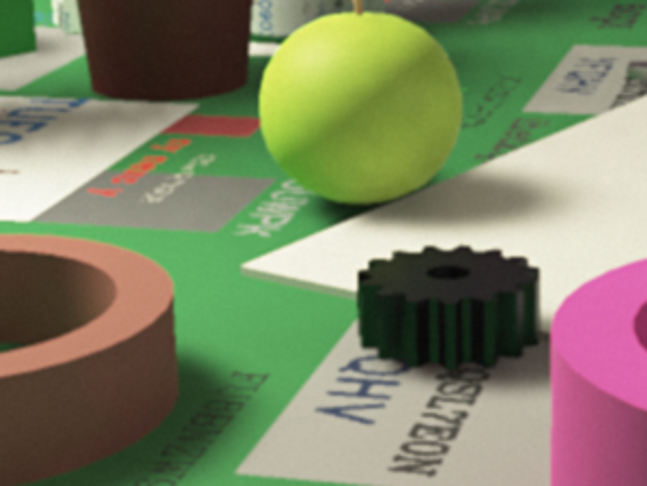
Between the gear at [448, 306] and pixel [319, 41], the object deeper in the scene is pixel [319, 41].
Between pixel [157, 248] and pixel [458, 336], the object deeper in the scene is pixel [157, 248].
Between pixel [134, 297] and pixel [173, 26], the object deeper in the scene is pixel [173, 26].
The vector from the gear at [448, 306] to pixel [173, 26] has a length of 296 millimetres.
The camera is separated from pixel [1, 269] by 470 millimetres.
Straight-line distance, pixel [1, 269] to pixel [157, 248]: 81 millimetres.
